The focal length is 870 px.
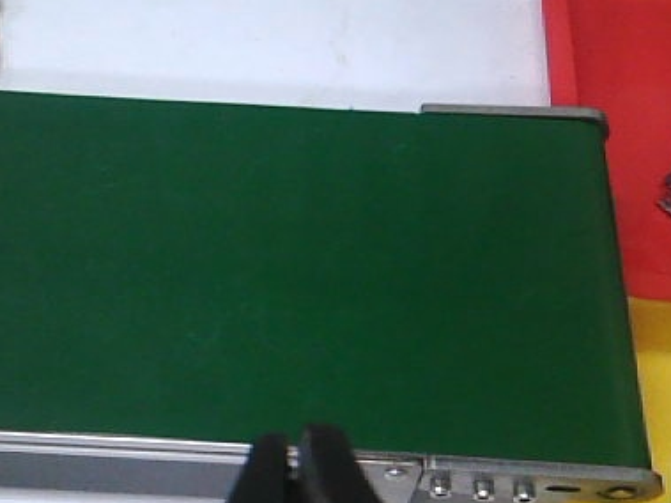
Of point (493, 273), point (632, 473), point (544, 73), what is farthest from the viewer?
point (544, 73)

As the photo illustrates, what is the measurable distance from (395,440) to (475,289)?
0.220 feet

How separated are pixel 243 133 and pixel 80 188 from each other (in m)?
0.070

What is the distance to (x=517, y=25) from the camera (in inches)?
19.37

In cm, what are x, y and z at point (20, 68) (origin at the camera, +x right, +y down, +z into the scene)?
(-16.9, -9.8, 46.3)

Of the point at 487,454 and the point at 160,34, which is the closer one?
the point at 487,454

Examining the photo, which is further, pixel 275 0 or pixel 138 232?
pixel 275 0

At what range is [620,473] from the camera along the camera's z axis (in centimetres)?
29.7

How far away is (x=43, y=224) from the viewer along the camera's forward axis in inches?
13.22

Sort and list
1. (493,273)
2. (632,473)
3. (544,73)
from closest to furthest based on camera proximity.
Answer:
1. (632,473)
2. (493,273)
3. (544,73)

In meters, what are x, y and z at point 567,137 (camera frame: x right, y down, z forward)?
(0.095, -0.047, 0.367)

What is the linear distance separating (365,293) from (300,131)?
0.257ft

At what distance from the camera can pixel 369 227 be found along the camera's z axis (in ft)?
1.123

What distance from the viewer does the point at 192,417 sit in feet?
0.986

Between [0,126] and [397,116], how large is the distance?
16.5cm

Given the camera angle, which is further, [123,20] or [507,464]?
[123,20]

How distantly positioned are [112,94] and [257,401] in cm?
22.3

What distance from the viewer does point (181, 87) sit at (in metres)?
0.461

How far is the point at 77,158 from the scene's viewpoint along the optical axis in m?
0.351

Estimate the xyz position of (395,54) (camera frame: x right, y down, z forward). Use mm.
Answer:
(33, -108, 479)

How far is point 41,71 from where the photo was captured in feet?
1.520

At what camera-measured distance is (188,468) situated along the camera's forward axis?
31.0 centimetres

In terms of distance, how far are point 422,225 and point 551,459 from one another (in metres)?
0.100
